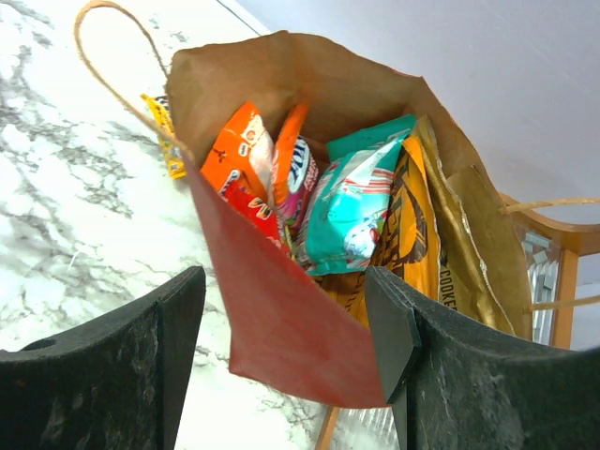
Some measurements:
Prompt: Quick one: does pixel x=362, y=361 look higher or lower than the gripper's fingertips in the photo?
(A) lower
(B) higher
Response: A

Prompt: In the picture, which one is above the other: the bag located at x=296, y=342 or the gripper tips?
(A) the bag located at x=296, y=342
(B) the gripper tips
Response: B

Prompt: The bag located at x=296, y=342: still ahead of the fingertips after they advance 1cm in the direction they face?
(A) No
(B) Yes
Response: B

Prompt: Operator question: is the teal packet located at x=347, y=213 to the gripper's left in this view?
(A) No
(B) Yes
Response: A

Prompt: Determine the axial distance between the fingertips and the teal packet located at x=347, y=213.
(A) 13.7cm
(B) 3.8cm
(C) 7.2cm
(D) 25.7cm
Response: A

